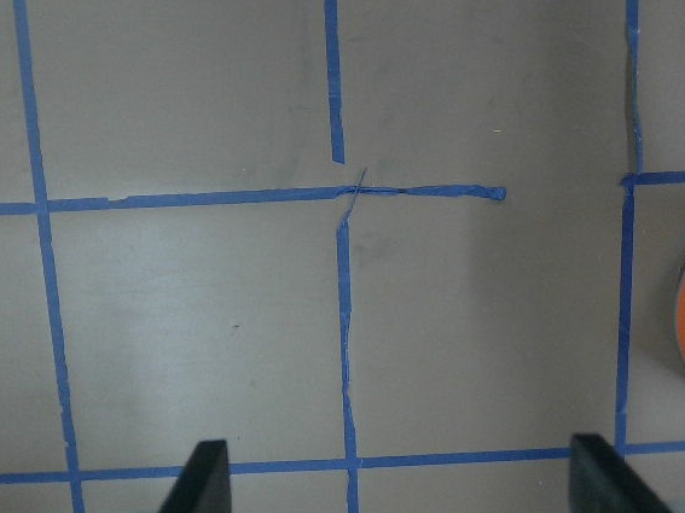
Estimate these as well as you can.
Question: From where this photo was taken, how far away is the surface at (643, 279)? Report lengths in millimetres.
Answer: Its depth is about 468 millimetres.

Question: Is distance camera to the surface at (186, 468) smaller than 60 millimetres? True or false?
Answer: false

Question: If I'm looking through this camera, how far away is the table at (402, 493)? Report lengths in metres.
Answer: I'd say 0.501 metres.

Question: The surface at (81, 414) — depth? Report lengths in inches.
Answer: I'd estimate 19.3 inches.

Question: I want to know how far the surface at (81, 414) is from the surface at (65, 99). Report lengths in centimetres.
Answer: Straight line: 26.5 centimetres.

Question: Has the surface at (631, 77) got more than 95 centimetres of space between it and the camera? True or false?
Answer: false

